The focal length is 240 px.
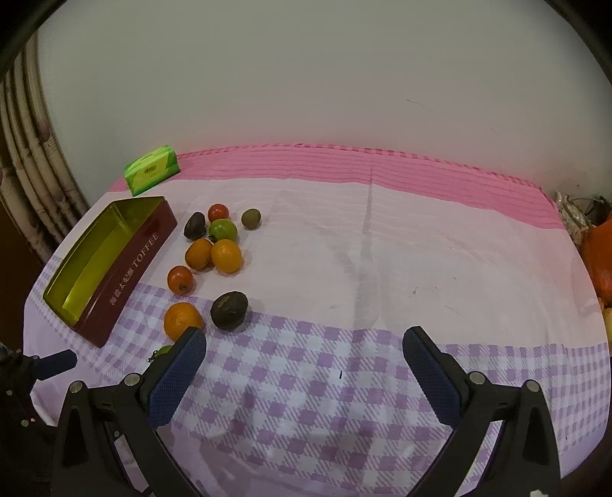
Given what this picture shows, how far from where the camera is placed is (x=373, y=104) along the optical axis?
14.75 inches

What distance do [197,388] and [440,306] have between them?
24.1 centimetres

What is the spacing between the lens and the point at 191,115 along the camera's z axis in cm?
46.0

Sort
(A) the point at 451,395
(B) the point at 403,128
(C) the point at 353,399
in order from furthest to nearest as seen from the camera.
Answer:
(B) the point at 403,128 > (C) the point at 353,399 > (A) the point at 451,395

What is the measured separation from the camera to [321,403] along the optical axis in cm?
16.1

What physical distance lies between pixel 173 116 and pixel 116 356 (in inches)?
22.51

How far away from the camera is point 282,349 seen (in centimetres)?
19.4

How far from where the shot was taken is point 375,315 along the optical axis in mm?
204

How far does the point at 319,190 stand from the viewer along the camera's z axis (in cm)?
34.8

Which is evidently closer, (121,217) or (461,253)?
(461,253)

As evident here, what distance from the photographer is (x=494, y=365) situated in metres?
0.15

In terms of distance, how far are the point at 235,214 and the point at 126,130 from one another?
1.993ft

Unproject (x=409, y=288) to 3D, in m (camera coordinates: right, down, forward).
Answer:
(0.107, 0.029, 0.222)

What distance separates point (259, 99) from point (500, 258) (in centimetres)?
52.5

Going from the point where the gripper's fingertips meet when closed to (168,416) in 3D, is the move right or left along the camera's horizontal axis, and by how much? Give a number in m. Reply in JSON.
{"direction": "left", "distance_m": 0.051}

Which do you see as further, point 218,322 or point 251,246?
point 251,246

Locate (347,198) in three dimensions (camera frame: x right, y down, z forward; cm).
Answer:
(6.3, -8.7, 32.8)

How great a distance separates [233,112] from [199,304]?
0.44 metres

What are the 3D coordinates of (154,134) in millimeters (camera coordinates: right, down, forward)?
(-433, -361, 512)

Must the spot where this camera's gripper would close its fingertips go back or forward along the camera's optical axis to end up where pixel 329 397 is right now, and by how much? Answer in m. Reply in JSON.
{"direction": "forward", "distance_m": 0.034}

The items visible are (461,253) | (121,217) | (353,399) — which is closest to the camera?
(353,399)

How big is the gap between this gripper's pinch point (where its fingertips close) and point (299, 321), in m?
0.08

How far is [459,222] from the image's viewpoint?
0.926 ft

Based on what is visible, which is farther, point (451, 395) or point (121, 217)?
point (121, 217)

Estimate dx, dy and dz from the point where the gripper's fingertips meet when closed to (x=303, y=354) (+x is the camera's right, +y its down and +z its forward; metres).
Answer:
(-0.001, 0.044, 0.060)

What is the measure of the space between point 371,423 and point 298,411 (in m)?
0.06

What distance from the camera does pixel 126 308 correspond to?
9.00 inches
